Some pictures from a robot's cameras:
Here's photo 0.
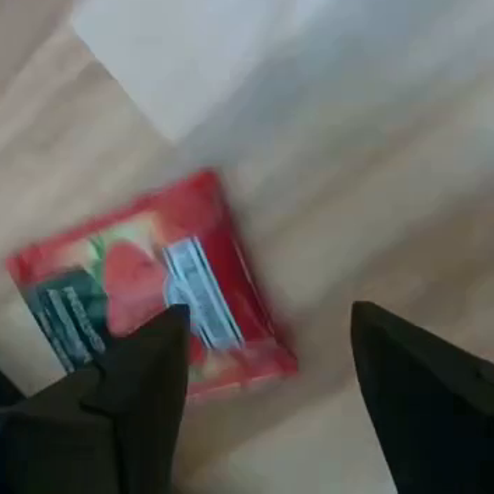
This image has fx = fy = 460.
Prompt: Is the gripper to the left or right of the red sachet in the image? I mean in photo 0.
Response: right

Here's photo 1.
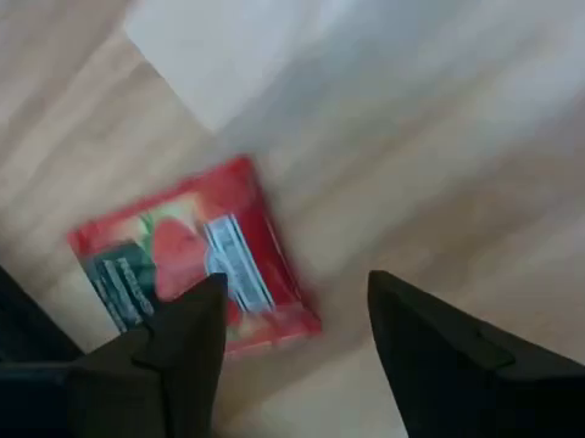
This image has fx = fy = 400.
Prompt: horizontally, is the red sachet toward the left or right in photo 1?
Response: left

